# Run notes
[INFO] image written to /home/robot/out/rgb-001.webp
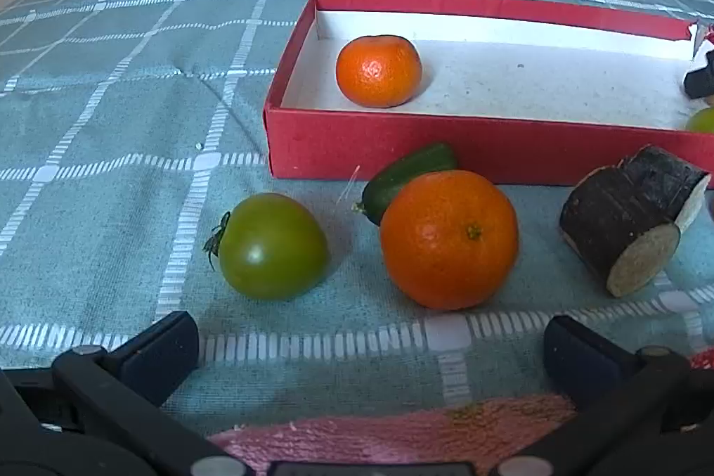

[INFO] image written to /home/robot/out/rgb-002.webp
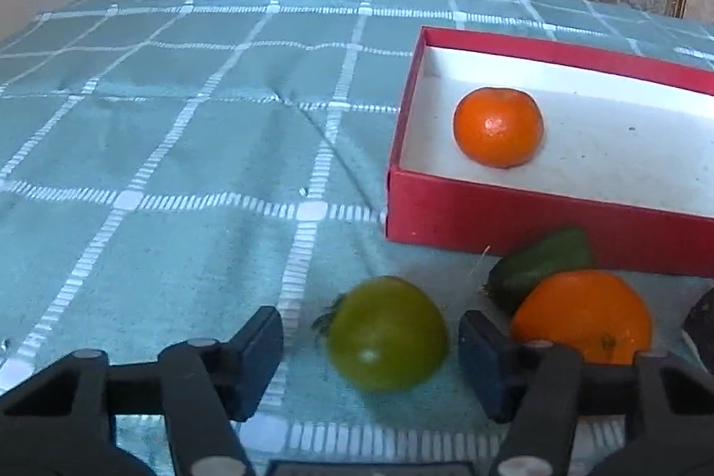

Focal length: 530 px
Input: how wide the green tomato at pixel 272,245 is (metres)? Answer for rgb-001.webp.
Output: 0.034
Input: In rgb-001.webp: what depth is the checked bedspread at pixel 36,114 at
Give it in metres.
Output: 0.274
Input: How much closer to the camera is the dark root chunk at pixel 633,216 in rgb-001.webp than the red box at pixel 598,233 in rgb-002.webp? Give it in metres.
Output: 0.030
